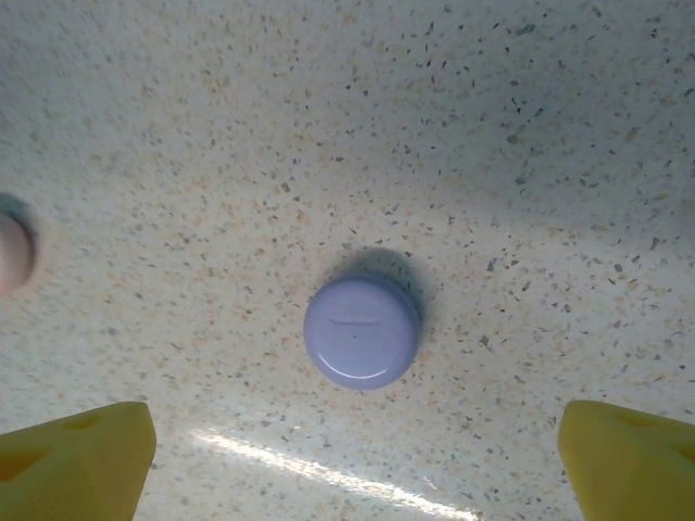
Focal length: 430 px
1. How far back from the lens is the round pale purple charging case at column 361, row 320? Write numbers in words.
seventeen centimetres
